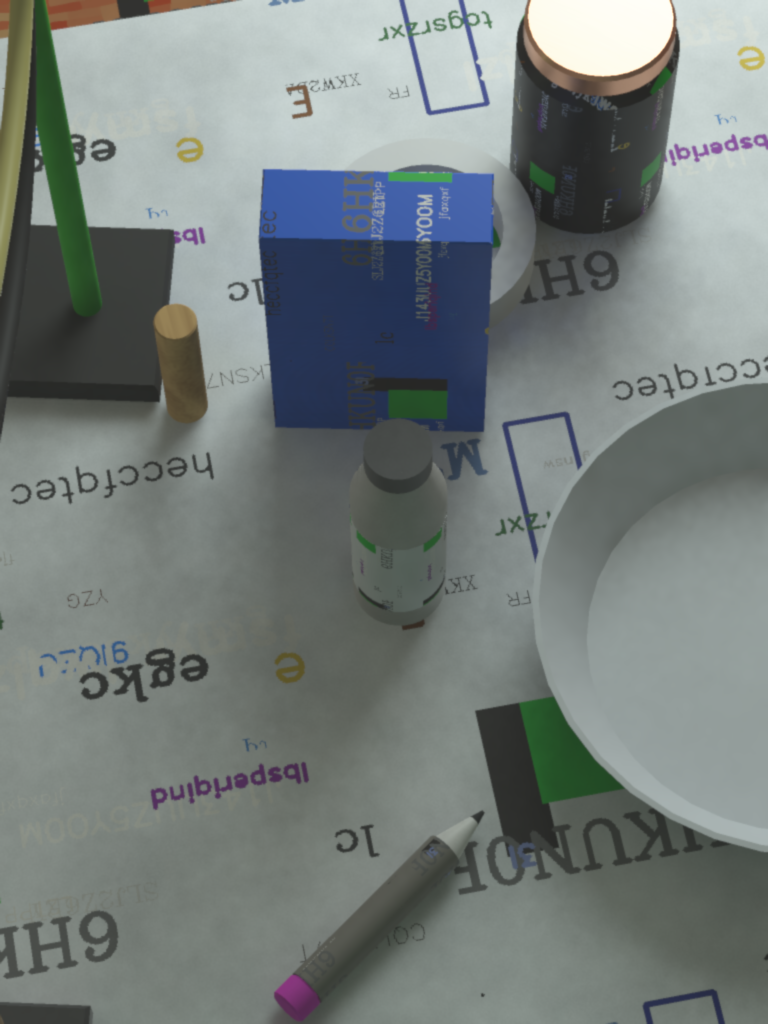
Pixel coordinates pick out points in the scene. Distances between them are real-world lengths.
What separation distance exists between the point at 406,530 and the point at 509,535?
11.7 centimetres

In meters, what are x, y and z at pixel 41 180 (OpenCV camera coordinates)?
(-0.175, -0.169, 1.428)

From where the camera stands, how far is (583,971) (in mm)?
1232

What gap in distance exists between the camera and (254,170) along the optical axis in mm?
1430

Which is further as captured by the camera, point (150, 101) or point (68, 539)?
point (150, 101)

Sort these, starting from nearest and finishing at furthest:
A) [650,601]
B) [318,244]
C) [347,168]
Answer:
[318,244]
[650,601]
[347,168]

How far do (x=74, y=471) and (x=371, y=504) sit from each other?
0.194 meters

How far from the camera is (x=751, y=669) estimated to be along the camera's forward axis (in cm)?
129.4

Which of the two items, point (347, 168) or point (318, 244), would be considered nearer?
point (318, 244)

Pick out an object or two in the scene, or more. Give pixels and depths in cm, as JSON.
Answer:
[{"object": "bottle", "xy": [398, 525], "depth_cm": 122.4}, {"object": "box", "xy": [377, 296], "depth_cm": 125.0}]

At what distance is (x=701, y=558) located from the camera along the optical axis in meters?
1.321

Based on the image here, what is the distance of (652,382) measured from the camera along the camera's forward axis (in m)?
1.370

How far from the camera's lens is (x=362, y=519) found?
1.231 m

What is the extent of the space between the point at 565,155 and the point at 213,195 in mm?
190

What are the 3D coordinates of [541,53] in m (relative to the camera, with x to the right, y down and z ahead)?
(0.073, -0.213, 1.301)

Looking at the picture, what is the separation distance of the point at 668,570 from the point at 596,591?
36 millimetres

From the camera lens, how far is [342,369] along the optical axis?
1.308 metres

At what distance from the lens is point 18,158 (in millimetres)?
1127
